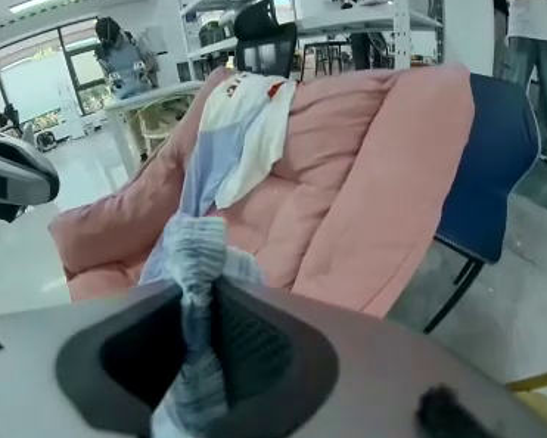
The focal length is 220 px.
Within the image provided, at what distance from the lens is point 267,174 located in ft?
1.675

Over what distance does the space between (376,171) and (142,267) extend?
566mm

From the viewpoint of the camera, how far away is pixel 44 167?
122 millimetres

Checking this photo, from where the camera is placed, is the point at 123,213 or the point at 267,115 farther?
the point at 123,213

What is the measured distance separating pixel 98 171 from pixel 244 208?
2.515 metres

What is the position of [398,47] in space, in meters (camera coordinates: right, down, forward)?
(0.459, -0.524, 0.600)

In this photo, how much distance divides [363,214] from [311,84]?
0.933 feet

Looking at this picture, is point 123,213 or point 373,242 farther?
point 123,213

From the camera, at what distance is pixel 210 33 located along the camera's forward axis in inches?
57.18

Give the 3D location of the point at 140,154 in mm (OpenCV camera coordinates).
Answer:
(-1373, -653, 1974)

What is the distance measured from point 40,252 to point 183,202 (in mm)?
1610

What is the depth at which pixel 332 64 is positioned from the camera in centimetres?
403.4

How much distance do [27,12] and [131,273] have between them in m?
5.178

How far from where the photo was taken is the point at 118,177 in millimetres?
1938

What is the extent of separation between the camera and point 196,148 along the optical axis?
546 millimetres

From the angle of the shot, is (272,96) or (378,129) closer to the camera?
(378,129)

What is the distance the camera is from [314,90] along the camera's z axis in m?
0.394

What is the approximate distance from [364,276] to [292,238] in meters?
0.198

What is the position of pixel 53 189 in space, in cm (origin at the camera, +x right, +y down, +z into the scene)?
(-17.5, -1.5, 12.3)

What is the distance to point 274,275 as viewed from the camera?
1.444ft

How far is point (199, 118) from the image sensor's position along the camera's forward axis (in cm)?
53.8

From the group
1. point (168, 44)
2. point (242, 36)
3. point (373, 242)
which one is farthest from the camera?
point (168, 44)

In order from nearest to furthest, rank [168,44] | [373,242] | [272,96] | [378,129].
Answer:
1. [373,242]
2. [378,129]
3. [272,96]
4. [168,44]
